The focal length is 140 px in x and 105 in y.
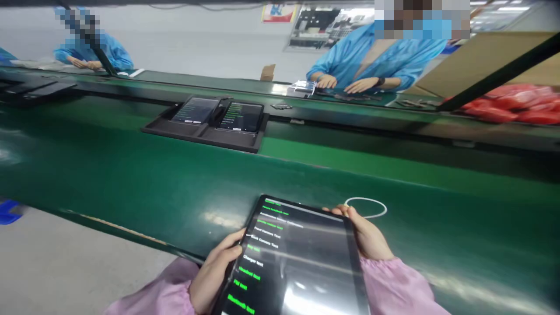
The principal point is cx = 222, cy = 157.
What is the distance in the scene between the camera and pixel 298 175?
1.227 ft

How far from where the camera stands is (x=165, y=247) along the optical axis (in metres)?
0.267

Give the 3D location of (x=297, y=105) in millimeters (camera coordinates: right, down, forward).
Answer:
(394, -364, 726)

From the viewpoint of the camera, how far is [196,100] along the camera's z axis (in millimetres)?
659

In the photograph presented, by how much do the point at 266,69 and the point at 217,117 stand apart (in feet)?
3.672

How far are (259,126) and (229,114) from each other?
0.148 meters

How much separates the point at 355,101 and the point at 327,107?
0.246 m

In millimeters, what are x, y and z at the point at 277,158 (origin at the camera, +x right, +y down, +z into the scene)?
(166, 2, 418)

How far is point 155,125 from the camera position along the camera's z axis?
51.8 centimetres

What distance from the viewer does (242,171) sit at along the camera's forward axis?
15.58 inches

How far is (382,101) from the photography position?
2.558 ft

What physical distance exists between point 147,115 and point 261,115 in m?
0.486

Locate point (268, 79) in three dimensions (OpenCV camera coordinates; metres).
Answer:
(0.421, -0.958, 1.275)

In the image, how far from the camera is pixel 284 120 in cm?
60.4

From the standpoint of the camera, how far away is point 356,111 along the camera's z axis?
656mm

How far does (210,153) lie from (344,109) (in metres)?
0.746

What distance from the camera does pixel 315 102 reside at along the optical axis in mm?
748

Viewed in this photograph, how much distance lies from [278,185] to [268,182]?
0.027m
